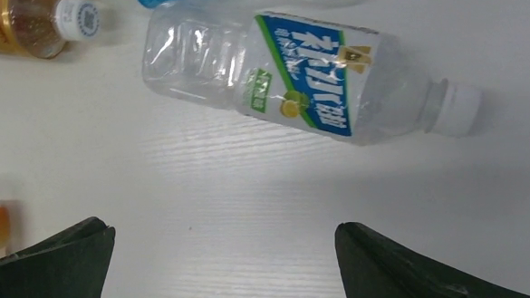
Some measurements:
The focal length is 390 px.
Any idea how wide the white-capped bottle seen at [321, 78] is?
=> roughly 5.8 centimetres
